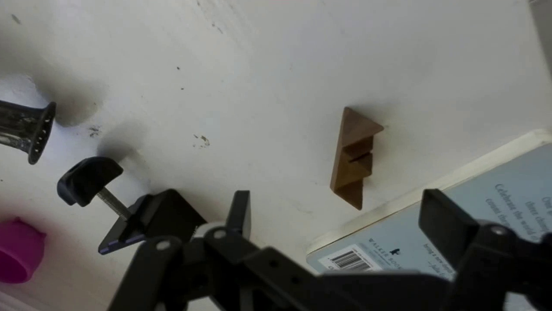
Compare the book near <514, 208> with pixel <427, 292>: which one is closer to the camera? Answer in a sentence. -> Looking at the book near <514, 208> and pixel <427, 292>, the camera sits closer to pixel <427, 292>.
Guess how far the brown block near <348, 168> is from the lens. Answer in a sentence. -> The photo places the brown block near <348, 168> at a depth of 18.7 centimeters.
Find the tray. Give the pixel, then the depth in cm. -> I don't see any tray in this image.
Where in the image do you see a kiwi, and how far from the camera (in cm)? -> No kiwi in view, so I can't say.
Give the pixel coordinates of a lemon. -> No lemon in view, so I can't say.
